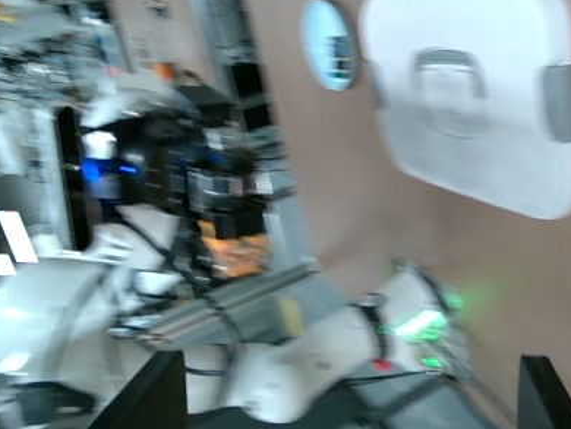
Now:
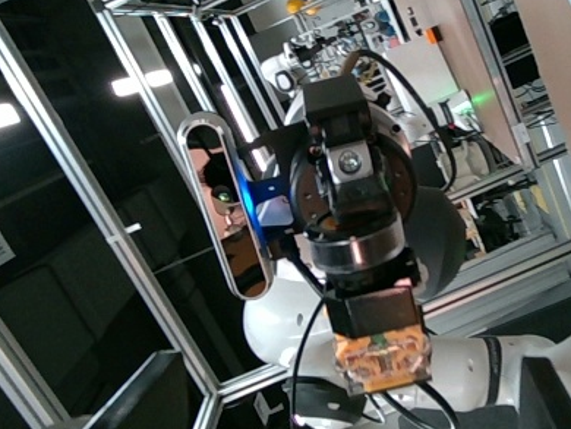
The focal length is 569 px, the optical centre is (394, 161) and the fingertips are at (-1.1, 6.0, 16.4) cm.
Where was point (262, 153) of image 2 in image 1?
[97, 137]
